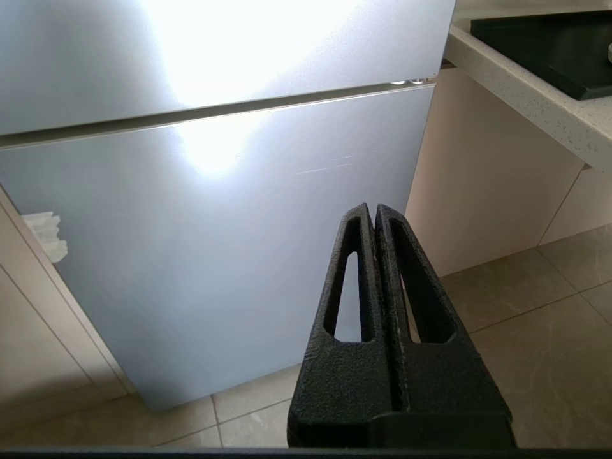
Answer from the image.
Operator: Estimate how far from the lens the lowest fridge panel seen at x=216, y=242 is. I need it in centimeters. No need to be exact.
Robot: About 71 cm
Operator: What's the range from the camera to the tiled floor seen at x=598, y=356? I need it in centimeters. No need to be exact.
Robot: About 113 cm
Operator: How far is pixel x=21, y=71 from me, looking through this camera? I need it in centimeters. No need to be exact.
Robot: About 46 cm
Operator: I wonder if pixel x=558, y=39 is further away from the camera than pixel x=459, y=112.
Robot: No
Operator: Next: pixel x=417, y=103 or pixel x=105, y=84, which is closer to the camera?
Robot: Pixel x=105, y=84
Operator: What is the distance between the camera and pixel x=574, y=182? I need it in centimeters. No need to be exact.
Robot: About 110 cm
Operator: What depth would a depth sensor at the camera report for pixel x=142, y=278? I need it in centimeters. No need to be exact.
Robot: About 71 cm
